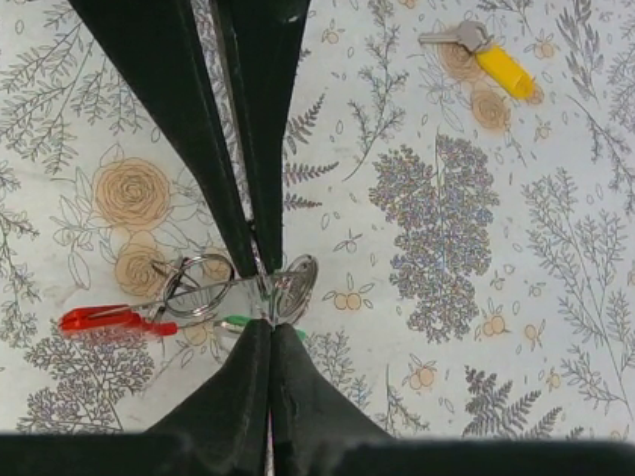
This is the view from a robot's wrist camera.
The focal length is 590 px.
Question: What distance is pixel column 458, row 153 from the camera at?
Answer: 38.3 cm

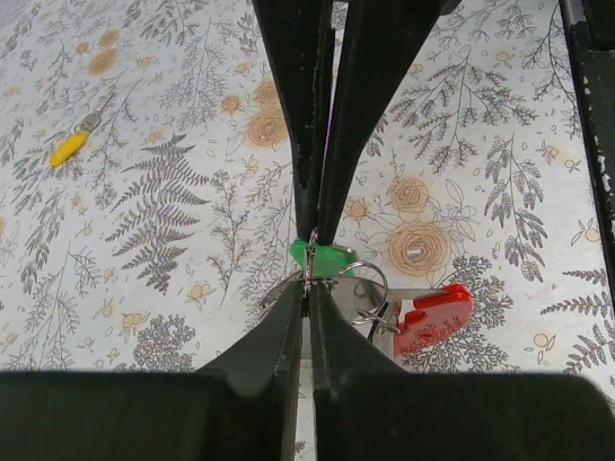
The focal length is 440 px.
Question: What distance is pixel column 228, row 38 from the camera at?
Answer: 45.3 cm

